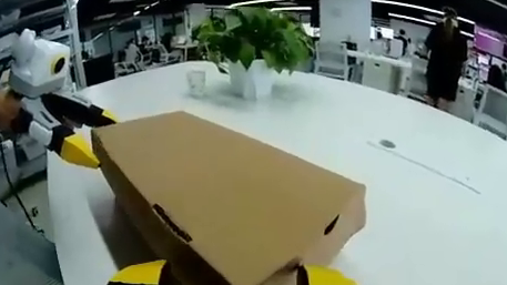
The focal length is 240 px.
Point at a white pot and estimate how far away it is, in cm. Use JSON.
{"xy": [253, 83], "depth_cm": 71.0}
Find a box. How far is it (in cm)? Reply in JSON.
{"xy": [233, 209], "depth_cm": 13.1}
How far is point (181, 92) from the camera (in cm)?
87.1
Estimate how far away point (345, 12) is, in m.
4.12
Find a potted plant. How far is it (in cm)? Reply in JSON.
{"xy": [262, 42], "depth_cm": 61.2}
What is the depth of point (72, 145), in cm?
20.7
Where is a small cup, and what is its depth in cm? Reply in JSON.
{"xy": [195, 75], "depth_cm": 77.6}
